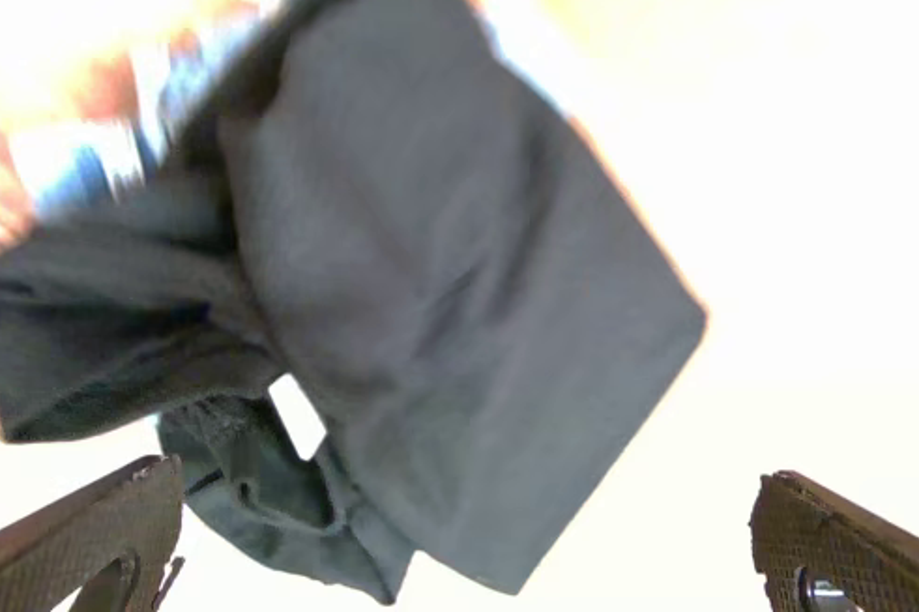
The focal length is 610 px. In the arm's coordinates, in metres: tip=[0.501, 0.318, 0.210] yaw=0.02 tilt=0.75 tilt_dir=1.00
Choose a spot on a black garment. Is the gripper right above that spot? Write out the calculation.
Black garment: at (380, 240)
Spot straight below the gripper: (291, 420)
Gap right in the image: about 0.019 m
Gap up in the image: about 0.060 m
Image right, in the arm's axes = (cos(yaw), sin(yaw)) = (cos(0.02), sin(0.02)) = (1.000, 0.020)
Image up, in the arm's axes = (-sin(yaw), cos(yaw)) = (-0.020, 1.000)
Move = gap right * image right + gap up * image up = 0.019 * (1.000, 0.020) + 0.060 * (-0.020, 1.000) = (0.018, 0.060) m
Target = tip + move = (0.501, 0.318) + (0.018, 0.060) = (0.519, 0.378) m
Length of the move = sqrt(0.018^2 + 0.060^2) = 0.063 m
Lined up (within 0.02 m)? 0.063 >= 0.02, so no
